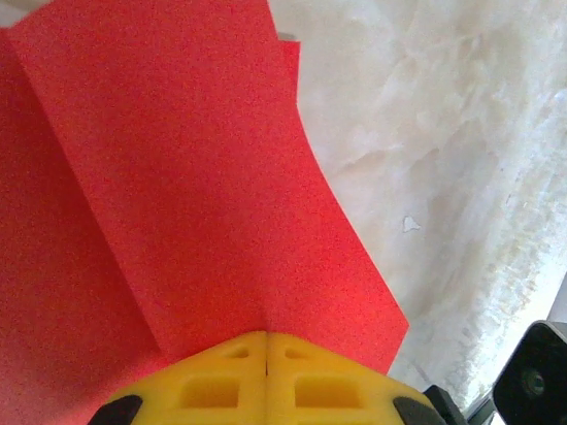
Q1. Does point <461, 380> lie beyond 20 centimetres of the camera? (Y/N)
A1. Y.

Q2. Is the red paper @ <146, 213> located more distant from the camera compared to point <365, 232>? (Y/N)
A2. N.

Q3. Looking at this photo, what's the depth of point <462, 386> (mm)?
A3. About 332 millimetres.

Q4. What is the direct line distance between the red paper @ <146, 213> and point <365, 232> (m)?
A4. About 0.09 metres.

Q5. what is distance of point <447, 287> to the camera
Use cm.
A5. About 22 centimetres.

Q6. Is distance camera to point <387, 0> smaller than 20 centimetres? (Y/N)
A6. Y.

